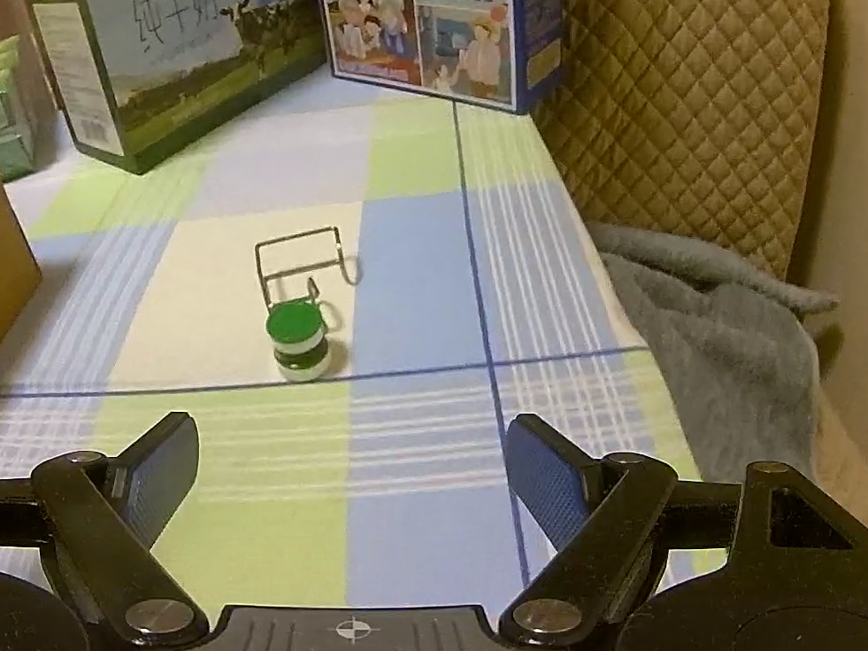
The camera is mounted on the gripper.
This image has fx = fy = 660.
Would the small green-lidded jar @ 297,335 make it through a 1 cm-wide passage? no
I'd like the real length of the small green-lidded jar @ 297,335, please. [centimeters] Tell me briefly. I'd say 4.4 cm.
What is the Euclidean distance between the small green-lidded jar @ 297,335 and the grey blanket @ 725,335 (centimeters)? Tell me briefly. Straight line: 49.5 cm.
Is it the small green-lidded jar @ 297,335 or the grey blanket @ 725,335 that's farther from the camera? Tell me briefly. The grey blanket.
